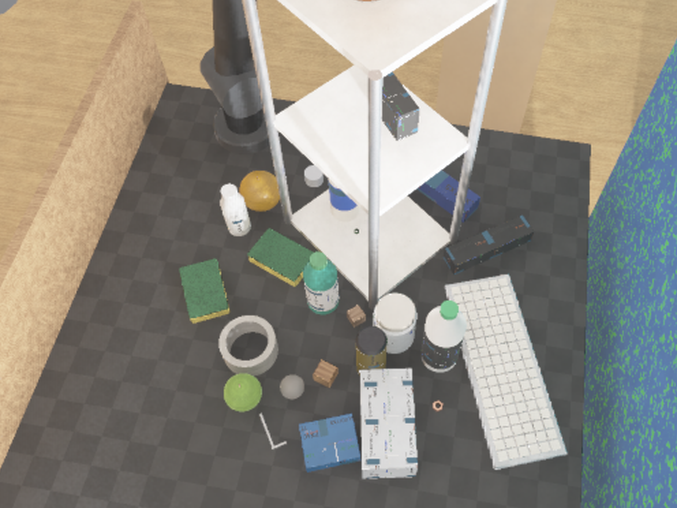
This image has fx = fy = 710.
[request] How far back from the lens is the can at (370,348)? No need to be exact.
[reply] About 1.2 meters.
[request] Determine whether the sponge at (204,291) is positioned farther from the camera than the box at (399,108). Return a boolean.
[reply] True
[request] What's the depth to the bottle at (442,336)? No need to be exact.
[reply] About 1.2 meters.
